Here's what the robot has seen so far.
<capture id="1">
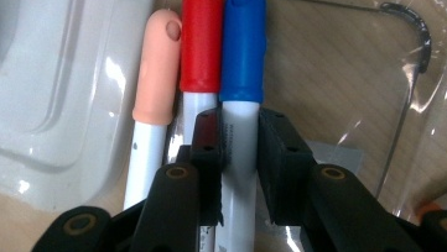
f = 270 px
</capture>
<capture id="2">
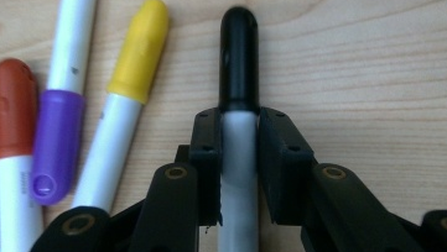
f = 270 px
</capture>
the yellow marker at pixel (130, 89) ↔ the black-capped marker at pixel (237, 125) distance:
1.9 inches.
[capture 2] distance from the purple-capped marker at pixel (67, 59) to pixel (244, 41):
3.1 inches.
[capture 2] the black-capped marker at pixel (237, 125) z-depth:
3.6 inches.
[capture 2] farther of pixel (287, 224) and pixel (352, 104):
Pixel (352, 104).
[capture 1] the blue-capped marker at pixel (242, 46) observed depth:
3.6 inches.
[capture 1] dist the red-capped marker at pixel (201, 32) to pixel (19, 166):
4.7 inches.
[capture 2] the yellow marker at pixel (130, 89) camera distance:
4.2 inches.
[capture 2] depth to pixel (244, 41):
3.7 inches.
